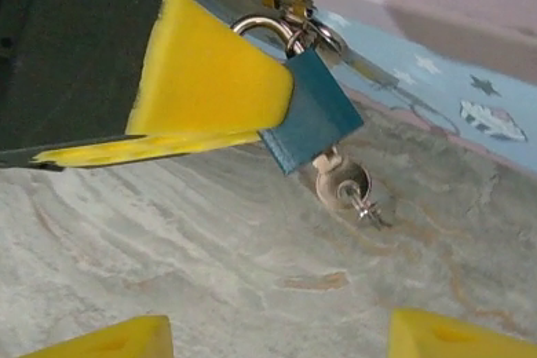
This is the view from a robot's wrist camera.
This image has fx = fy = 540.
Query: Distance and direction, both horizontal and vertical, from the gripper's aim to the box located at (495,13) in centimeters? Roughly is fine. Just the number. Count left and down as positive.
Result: [-4, -5]
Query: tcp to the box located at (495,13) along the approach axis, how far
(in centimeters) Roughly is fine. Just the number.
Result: 2
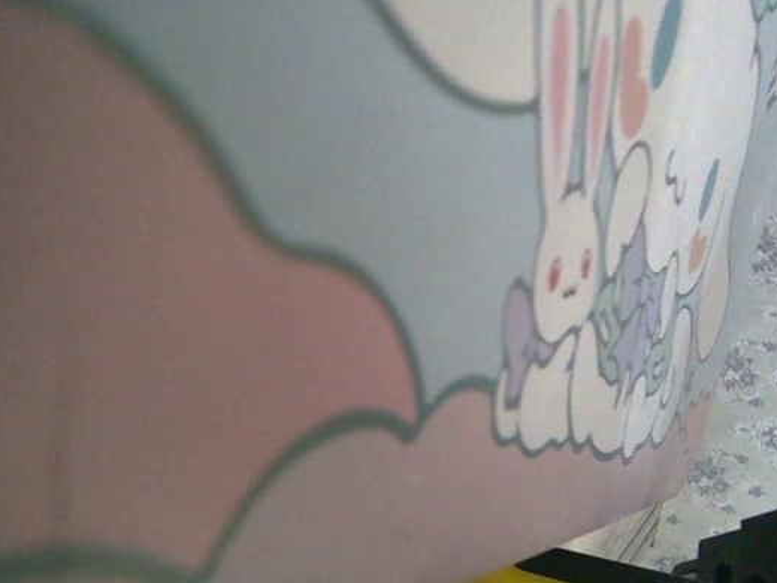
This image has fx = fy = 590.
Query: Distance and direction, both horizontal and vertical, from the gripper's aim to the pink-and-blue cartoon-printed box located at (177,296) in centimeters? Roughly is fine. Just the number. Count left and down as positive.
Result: [+1, -6]
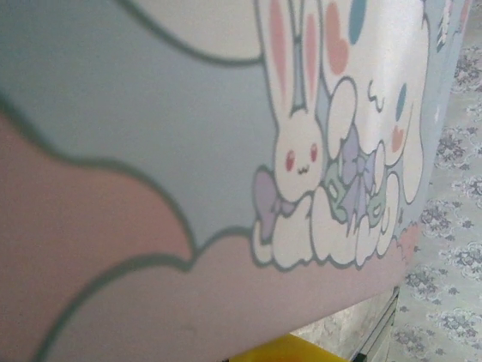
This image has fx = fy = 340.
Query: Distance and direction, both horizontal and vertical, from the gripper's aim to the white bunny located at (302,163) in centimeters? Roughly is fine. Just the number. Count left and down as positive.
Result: [-1, -5]
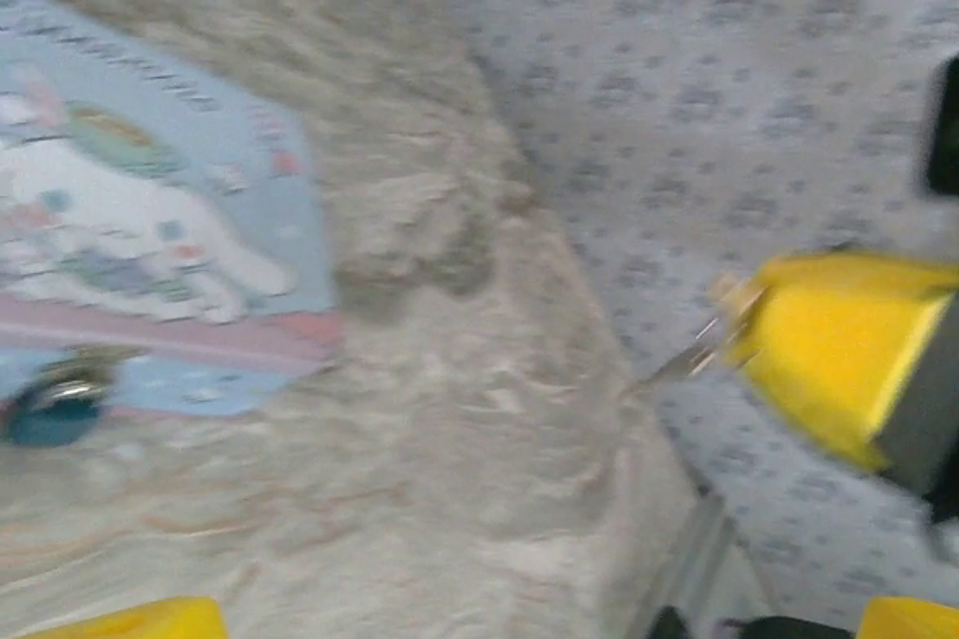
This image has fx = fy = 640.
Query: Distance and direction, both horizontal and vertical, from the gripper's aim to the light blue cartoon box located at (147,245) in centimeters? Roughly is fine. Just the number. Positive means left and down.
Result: [+13, -2]
